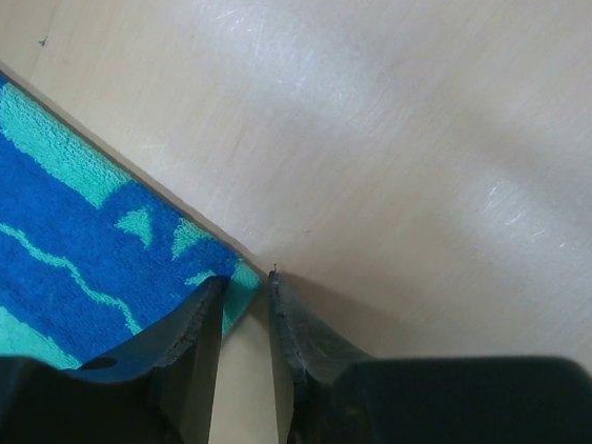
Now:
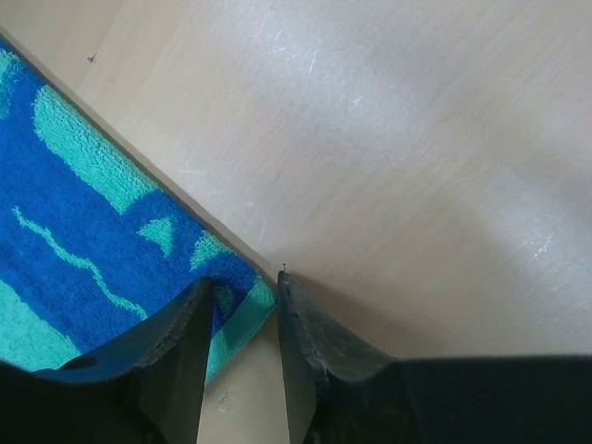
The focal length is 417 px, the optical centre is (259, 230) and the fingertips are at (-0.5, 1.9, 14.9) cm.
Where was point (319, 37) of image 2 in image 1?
out of view
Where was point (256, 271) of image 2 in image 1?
[237, 255]
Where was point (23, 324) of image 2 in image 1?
[3, 329]
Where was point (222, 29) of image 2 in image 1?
[172, 1]
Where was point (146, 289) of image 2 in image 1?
[127, 283]
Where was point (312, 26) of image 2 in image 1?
out of view
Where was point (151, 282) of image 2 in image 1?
[132, 275]
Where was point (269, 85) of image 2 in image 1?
[222, 50]
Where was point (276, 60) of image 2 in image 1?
[225, 24]
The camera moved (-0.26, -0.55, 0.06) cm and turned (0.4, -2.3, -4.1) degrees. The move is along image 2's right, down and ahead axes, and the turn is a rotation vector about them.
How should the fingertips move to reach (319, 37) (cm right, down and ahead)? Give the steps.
In image 1: out of view, so can't triangulate
Depth by eye ~ 13.8 cm
Right of the camera = (x - centre x) * depth / focal length = (319 - 259) * 13.8 / 417 = 2.0 cm
Down from the camera = (y - centre y) * depth / focal length = (37 - 230) * 13.8 / 417 = -6.4 cm
Offset = (right, down, depth) - fingertips = (2.0, -6.4, 13.8) - (-0.5, 1.9, 14.9) = (2.5, -8.3, -1.1) cm
Between the fingers? no
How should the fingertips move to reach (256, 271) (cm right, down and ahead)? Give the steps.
In image 1: (237, 255)
Lens distortion: small
Corrected for the turn = (237, 255) rotated by (-0.4, 2.3, 4.1) degrees = (252, 257)
Disparity in y = 257 - 271 = -14 px
Pixels from centre = 257 - 230 = 27 px
Depth = (focal length * move down - pixels from centre * move ahead) / disparity = (417 * (-0.55) - 27 * 0.06) / (-14) = (-229.35 - 1.62) / (-14) = -230.97 / (-14) = 16.5 cm
Right of the camera = (x - centre x) * depth / focal length = (256 - 259) * 16.5 / 417 = -0.1 cm
Down from the camera = (y - centre y) * depth / focal length = (271 - 230) * 16.5 / 417 = 1.6 cm
Offset = (right, down, depth) - fingertips = (-0.1, 1.6, 16.5) - (-0.5, 1.9, 14.9) = (0.4, -0.3, 1.6) cm
Between the fingers? maybe
